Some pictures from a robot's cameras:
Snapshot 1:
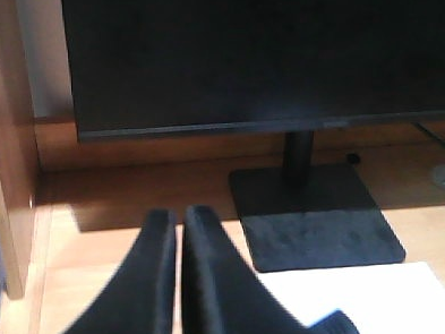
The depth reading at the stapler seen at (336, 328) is 49cm.
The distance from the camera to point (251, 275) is 9cm.
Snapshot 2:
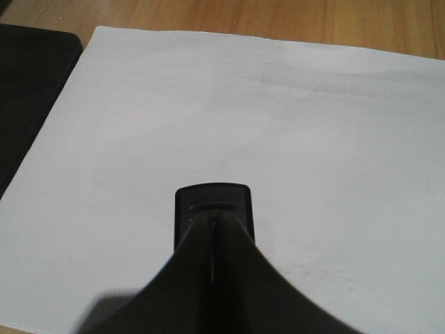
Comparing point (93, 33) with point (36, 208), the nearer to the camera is point (36, 208).
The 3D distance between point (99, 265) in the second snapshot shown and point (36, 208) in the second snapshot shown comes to 6cm.
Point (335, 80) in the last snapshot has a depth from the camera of 24cm.
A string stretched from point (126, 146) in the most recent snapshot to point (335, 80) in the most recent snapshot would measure 15cm.
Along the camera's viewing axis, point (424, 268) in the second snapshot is 18cm out.
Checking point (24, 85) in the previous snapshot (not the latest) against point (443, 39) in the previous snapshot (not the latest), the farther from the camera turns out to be point (24, 85) in the previous snapshot (not the latest).
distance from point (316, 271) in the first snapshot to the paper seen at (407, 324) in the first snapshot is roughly 10cm
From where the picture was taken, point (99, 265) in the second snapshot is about 20cm away.
